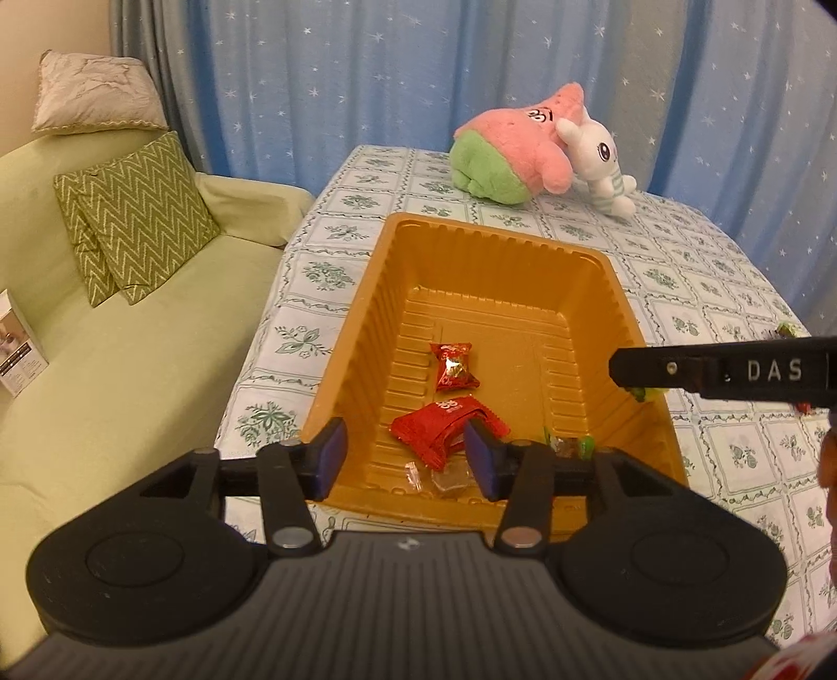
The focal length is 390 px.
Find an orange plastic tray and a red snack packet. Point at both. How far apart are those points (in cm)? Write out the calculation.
Orange plastic tray: pixel (361, 335), depth ≈ 23.9 cm
Red snack packet: pixel (445, 427), depth ≈ 23.5 cm
Gap across the image ≈ 7.7 cm
Depth gap = 23.9 - 23.5 = 0.4 cm
Total distance = sqrt(gap across the image^2 + depth gap^2) = sqrt(7.7^2 + 0.4^2) = 7.7 cm
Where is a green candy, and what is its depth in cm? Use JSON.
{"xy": [570, 444], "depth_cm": 24.0}
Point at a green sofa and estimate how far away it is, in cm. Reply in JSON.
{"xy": [121, 335], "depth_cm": 73.2}
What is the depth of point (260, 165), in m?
1.098
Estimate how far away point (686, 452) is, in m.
0.255
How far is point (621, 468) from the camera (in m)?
0.083
